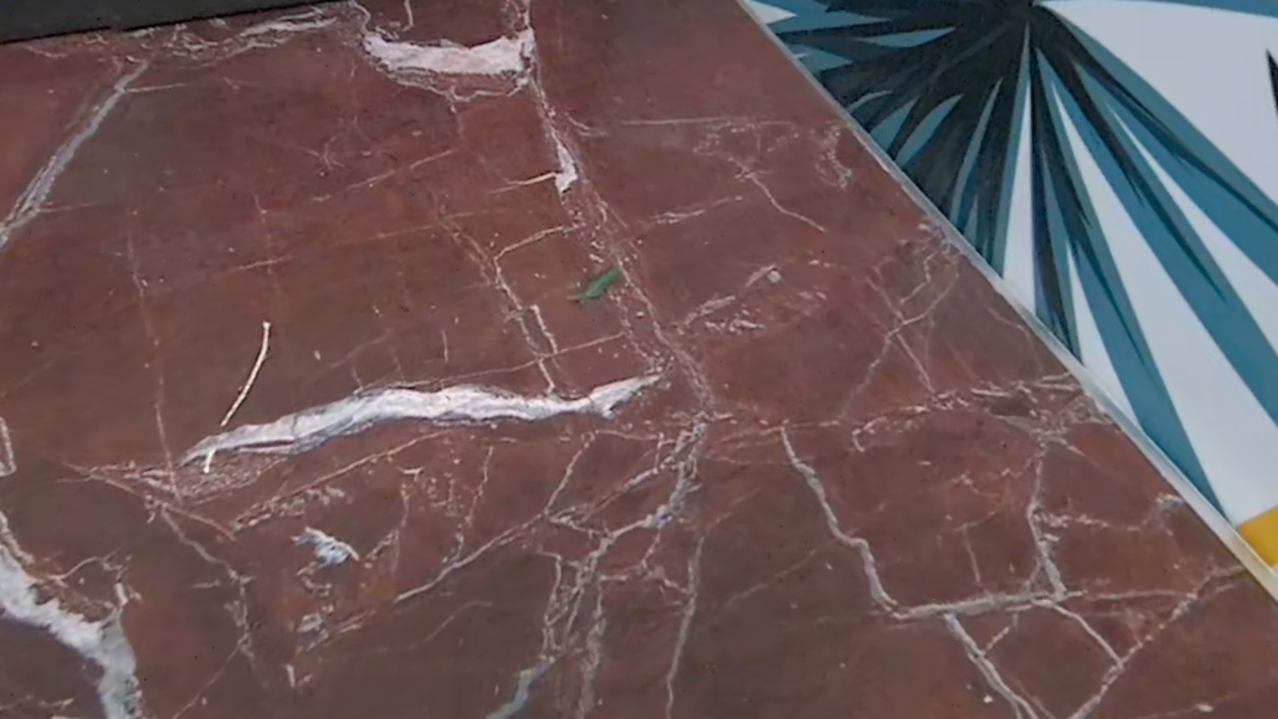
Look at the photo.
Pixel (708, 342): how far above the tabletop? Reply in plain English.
It's 0 centimeters up.
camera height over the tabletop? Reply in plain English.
It's 23 centimeters up.
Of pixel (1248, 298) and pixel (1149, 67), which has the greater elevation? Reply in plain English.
It's pixel (1149, 67).
